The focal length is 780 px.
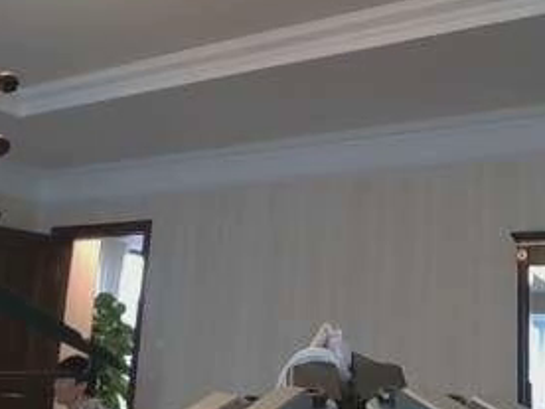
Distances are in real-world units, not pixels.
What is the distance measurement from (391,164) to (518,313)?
1053mm

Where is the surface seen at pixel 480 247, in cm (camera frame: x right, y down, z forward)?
(101.1, 21.0, 372.3)

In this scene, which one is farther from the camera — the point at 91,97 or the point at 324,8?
the point at 91,97

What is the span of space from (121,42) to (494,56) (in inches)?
66.03

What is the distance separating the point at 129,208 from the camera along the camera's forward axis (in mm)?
5163

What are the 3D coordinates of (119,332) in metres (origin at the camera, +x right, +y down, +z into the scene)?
(-0.995, 0.837, 5.095)

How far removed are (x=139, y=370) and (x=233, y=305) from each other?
31.40 inches

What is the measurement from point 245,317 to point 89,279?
1.53 m

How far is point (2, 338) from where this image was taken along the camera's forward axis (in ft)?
16.87

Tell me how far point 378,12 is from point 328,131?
1.24 m

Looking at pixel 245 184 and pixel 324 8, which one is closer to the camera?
pixel 324 8

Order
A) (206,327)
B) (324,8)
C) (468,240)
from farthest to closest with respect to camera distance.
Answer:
1. (206,327)
2. (468,240)
3. (324,8)

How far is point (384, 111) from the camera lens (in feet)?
12.70

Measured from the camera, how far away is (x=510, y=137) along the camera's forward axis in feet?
12.32

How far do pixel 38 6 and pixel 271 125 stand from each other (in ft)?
4.60

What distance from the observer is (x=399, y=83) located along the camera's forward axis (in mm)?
3490

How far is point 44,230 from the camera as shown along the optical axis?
559.6cm

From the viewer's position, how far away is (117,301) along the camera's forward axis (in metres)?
5.21

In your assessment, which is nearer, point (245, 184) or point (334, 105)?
point (334, 105)

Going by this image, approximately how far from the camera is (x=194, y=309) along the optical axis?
183.32 inches

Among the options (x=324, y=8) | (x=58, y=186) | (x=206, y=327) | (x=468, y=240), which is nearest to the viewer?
(x=324, y=8)

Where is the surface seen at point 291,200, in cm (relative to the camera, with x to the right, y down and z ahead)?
(10.9, -2.3, 442.1)

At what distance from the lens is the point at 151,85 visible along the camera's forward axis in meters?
3.78
